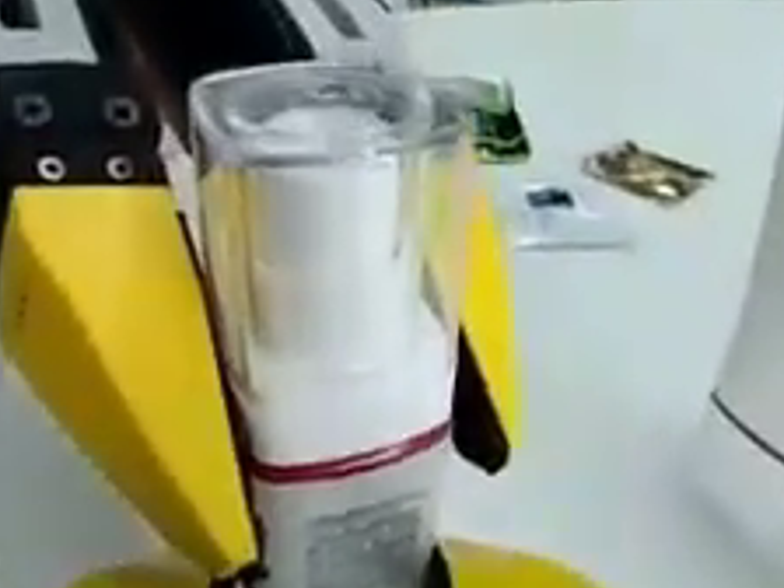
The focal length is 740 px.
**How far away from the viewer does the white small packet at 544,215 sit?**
13.9 in or so.

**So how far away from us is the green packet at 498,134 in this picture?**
That's 17.4 in.

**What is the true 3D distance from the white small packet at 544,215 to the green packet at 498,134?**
About 4.0 in apart.

